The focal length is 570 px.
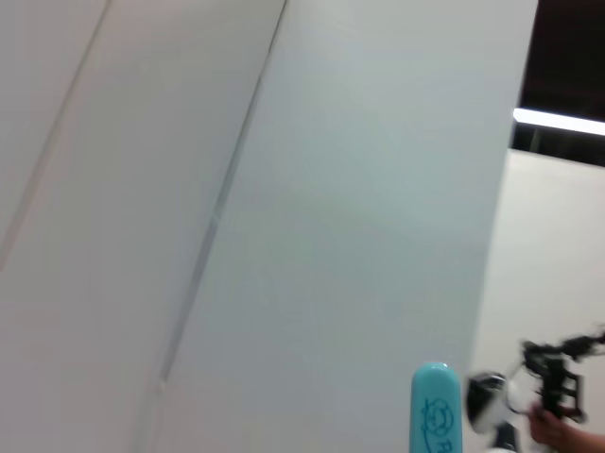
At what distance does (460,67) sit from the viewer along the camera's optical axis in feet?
2.73

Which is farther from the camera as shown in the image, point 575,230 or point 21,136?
point 575,230

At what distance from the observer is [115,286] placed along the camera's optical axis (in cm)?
60.8

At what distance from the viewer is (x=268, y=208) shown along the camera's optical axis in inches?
32.36

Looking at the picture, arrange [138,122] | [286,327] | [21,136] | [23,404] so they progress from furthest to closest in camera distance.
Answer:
[286,327] → [138,122] → [23,404] → [21,136]

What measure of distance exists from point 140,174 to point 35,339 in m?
0.19

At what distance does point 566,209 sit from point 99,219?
8.442 ft

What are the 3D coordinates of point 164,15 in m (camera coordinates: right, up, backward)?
(-0.130, 0.210, -0.570)

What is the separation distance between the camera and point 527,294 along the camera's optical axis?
2.60 metres

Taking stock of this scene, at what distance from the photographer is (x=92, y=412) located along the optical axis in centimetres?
62.9

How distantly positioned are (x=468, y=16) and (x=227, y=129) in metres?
0.39

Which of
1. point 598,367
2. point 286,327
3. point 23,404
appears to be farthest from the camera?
point 598,367

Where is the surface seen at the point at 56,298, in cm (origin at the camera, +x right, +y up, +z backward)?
(-21.1, -6.2, -51.2)

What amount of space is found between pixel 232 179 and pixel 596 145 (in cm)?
303.4

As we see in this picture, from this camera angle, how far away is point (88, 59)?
0.48 meters

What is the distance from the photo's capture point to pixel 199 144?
2.371 ft

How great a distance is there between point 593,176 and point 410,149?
2.27 meters

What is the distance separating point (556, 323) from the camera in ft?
8.34

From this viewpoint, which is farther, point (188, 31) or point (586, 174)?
point (586, 174)

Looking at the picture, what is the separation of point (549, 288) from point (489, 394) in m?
0.91

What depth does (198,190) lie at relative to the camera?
75.0 cm

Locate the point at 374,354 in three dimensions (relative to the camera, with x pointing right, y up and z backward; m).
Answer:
(0.102, -0.163, -0.747)

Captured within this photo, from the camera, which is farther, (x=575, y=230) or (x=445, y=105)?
(x=575, y=230)
